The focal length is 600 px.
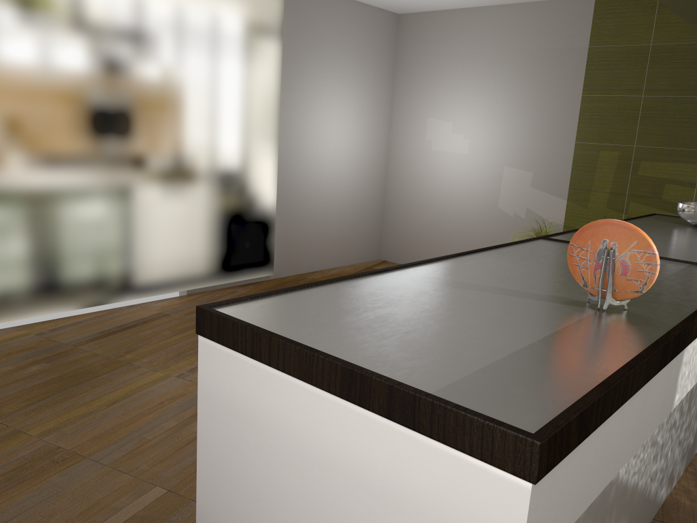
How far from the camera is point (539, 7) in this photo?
559 cm

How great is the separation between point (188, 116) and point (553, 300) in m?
4.14

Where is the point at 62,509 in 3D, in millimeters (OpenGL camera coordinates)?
(-1083, -936, -2284)

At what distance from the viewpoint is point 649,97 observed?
16.6ft

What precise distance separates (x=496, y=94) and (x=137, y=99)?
3.40 m

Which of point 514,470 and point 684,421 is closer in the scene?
point 514,470

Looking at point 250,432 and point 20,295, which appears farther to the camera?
point 20,295

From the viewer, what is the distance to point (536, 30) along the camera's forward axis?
5.64 metres

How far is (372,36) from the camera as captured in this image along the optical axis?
20.9 ft

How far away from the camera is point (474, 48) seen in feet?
19.9

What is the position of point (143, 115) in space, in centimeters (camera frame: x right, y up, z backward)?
(-155, 111, -457)

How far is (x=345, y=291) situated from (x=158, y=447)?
1.88 metres

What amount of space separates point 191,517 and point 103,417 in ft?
3.18

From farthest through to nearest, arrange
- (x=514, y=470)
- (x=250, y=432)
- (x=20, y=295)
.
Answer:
(x=20, y=295) → (x=250, y=432) → (x=514, y=470)

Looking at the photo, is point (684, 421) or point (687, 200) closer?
point (684, 421)

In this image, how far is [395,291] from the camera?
1.31 m

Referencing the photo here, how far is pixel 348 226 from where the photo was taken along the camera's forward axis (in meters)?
6.65

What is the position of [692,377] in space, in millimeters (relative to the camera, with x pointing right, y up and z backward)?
(778, -262, -1365)

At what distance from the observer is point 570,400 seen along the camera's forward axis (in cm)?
81

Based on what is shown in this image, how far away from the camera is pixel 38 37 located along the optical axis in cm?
392

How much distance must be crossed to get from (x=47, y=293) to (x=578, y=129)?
4615 millimetres

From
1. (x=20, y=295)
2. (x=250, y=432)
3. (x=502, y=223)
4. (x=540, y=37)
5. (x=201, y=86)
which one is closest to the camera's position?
(x=250, y=432)

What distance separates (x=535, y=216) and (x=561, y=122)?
90 centimetres
